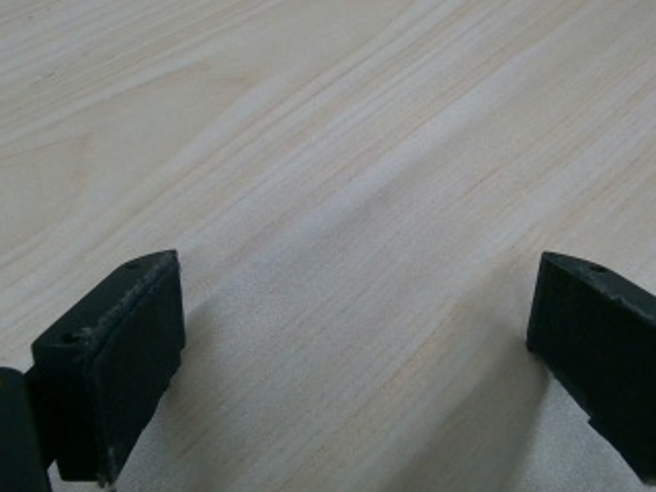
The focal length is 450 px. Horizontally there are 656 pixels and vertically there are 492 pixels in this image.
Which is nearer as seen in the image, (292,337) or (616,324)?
(616,324)

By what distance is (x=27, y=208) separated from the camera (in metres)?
0.125

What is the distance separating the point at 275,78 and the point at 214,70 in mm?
21

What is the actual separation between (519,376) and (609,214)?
56 mm

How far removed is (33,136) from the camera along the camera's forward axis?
13.6cm

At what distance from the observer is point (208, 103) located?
0.469 feet

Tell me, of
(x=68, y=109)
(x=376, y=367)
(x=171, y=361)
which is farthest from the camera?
(x=68, y=109)

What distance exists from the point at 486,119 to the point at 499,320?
0.216 feet

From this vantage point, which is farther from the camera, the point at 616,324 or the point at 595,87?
the point at 595,87

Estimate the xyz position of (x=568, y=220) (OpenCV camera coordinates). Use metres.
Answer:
(0.068, -0.007, 0.126)

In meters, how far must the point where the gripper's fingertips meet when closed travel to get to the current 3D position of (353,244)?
0.011

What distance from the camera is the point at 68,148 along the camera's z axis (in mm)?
134

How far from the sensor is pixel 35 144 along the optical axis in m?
0.135

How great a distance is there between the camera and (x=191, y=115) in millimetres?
141

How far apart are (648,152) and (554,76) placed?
3.8 cm

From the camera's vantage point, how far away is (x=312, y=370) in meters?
0.107

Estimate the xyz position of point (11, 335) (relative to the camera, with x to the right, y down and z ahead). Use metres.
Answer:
(-0.079, 0.022, 0.109)

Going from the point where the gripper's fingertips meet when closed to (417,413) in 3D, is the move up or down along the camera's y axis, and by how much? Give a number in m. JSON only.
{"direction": "down", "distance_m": 0.031}

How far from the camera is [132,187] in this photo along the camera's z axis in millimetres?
128

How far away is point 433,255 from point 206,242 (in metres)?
0.062

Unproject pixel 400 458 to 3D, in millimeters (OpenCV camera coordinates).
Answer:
(16, 47, 99)

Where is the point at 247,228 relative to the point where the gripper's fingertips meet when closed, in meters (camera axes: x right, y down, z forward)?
(-0.029, -0.012, 0.010)

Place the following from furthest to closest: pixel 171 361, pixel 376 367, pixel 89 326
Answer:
pixel 376 367 → pixel 171 361 → pixel 89 326

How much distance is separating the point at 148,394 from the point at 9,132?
4.38 inches

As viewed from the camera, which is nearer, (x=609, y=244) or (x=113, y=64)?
(x=609, y=244)

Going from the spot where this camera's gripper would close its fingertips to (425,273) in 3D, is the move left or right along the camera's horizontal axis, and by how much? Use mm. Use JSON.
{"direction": "right", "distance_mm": 19}

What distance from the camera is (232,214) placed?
0.125 m
